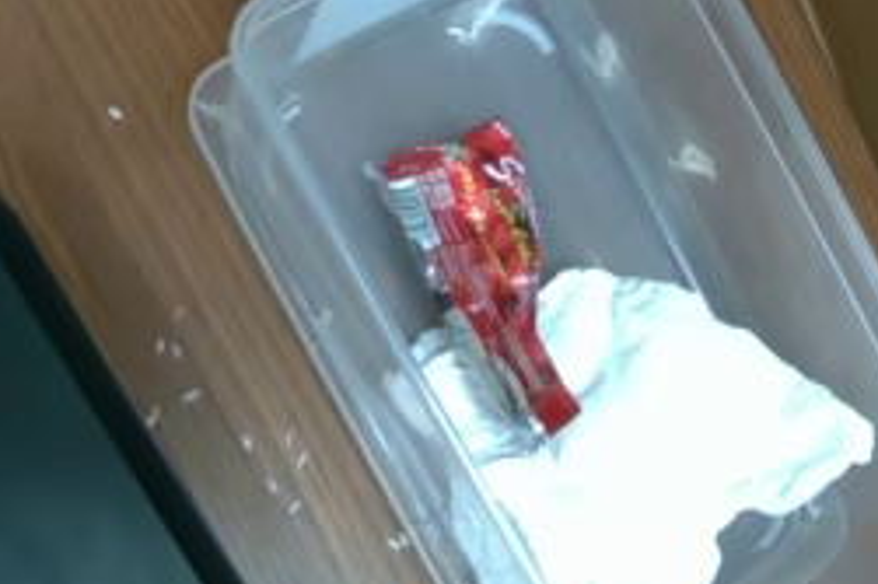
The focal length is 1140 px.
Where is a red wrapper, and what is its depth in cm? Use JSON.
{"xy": [456, 183], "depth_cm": 46.7}
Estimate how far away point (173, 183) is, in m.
0.45
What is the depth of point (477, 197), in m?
0.47
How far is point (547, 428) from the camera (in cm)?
44.2
